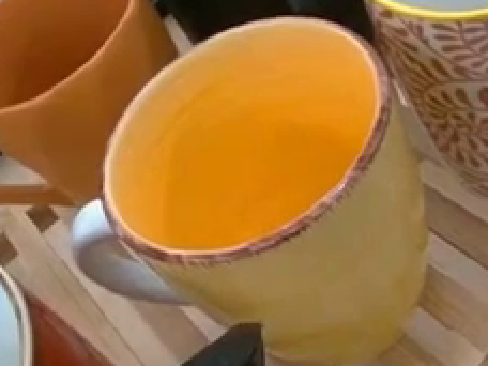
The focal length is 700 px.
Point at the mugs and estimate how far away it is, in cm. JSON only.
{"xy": [249, 193], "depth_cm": 24.1}
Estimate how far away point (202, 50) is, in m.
0.217
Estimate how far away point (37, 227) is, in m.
0.364
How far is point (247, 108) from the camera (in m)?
0.227
